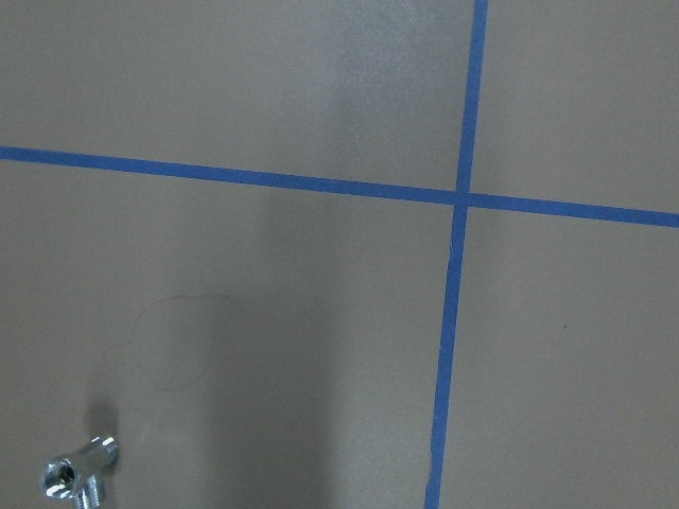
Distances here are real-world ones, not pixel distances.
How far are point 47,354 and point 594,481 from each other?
1.340ft

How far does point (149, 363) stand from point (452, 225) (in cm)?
24.5

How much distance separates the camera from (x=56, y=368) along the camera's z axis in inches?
14.29

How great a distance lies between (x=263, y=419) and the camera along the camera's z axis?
356mm

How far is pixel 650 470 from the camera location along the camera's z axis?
0.345 meters

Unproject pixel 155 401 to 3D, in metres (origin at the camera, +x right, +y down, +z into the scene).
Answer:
(-0.135, 0.109, 0.360)

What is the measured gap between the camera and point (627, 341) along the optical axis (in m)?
0.350

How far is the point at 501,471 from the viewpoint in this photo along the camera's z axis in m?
0.348

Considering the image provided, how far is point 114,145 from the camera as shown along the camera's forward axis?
0.370 metres

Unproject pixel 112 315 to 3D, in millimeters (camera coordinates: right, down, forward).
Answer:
(-168, 47, 364)

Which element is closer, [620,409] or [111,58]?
[620,409]

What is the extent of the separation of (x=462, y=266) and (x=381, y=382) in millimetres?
102

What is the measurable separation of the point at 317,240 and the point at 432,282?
8.9 centimetres

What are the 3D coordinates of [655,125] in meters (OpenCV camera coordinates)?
(0.230, -0.093, 0.356)

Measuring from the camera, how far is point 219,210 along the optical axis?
1.197ft

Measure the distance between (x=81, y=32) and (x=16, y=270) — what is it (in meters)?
0.189

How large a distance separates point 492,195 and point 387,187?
7.7 cm

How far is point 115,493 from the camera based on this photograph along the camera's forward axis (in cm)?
35.7

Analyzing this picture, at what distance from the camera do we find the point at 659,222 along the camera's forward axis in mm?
352
